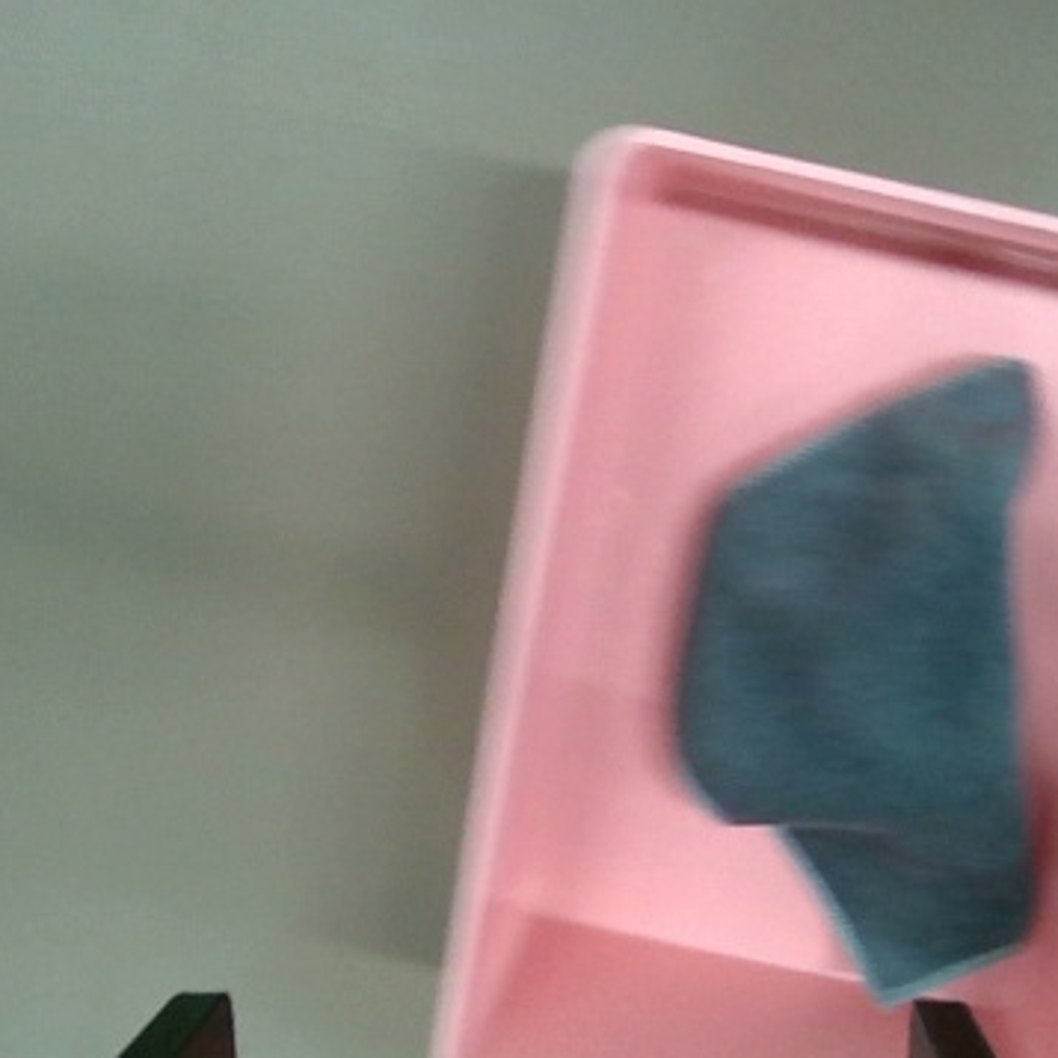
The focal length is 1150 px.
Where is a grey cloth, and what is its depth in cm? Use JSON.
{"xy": [846, 677], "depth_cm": 42.7}
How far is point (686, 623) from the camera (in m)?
0.452
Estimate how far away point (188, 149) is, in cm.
40.3
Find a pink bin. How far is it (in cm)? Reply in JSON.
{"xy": [647, 976], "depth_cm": 47.4}
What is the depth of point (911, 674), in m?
0.424
